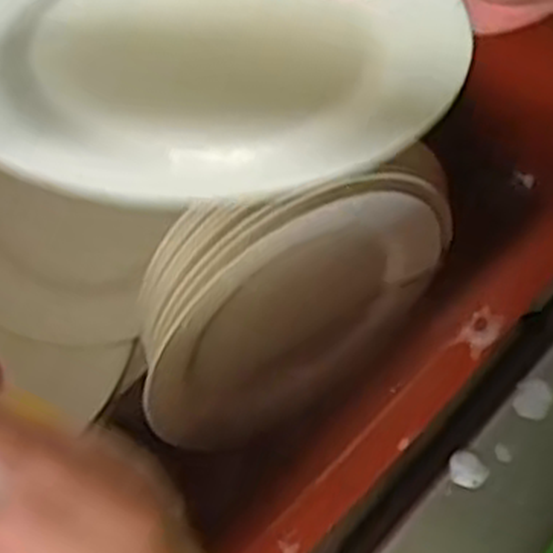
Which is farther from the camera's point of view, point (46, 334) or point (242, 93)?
point (46, 334)

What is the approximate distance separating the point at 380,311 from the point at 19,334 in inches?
10.24

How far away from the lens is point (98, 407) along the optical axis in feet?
2.250

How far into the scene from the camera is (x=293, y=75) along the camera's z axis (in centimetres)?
45.7

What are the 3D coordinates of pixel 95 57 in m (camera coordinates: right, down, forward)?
(-0.083, -0.100, 0.435)

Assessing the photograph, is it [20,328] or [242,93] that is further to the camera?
[20,328]

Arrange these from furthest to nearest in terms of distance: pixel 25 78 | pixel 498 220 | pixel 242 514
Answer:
1. pixel 498 220
2. pixel 242 514
3. pixel 25 78

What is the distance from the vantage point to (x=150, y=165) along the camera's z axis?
0.508 metres

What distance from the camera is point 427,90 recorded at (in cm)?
46.0

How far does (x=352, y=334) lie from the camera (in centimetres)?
70.7

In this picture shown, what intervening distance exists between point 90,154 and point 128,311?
21.0 centimetres

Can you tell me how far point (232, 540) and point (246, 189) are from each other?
20.5 centimetres

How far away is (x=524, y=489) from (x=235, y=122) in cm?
28.6

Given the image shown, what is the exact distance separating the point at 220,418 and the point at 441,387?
0.765 feet

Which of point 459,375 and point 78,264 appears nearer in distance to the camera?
point 459,375

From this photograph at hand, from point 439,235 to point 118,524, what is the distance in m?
0.407

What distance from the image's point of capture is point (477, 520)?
0.577m

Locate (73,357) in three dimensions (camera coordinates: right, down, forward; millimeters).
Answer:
(-144, 57, 689)

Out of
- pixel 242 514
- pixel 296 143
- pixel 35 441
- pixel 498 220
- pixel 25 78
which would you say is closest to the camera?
pixel 35 441

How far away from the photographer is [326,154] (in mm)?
509

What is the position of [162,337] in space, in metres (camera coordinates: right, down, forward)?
(-0.069, 0.037, 0.588)

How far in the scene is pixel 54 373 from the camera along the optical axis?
27.16 inches

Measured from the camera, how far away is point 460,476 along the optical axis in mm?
581
